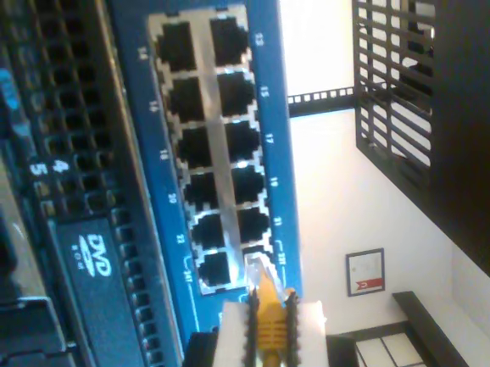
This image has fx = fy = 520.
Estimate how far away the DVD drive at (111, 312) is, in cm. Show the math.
Real span ~ 1.4 cm
Edges: (82, 321), (130, 308)
Span in the image = sqrt((130 - 82)**2 + (321 - 308)**2) = 50 px
Distance = focal length * real span / span in the image = 520 * 1.4 / 50 = 14.6 cm
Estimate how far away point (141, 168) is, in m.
0.14
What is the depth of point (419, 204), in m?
0.47
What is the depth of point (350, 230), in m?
5.00
